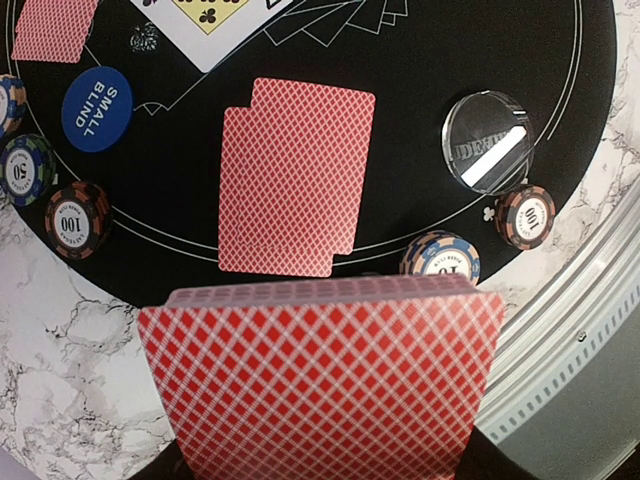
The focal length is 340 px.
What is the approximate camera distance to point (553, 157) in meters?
0.182

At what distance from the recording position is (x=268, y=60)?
0.153 m

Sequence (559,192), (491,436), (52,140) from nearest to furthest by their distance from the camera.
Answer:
(52,140) → (559,192) → (491,436)

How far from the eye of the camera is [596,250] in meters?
0.211

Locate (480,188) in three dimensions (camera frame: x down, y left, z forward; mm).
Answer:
(-33, -88, 177)

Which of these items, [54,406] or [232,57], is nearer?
[232,57]

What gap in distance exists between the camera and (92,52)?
137mm

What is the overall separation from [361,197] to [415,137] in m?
0.045

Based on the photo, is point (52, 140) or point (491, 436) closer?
point (52, 140)

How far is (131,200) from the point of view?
16.5 cm

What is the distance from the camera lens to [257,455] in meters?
0.058

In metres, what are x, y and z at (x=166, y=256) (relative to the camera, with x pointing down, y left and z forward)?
(0.005, 0.090, 0.176)

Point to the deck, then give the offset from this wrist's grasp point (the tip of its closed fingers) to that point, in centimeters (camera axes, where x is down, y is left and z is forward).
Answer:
(320, 391), offset (-2.8, 0.2, -3.9)

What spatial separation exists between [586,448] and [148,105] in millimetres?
594

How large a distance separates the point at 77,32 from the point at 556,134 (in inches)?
11.95

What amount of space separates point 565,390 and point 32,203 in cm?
46.6

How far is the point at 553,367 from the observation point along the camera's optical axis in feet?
0.794

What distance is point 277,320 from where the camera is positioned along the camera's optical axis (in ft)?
0.168
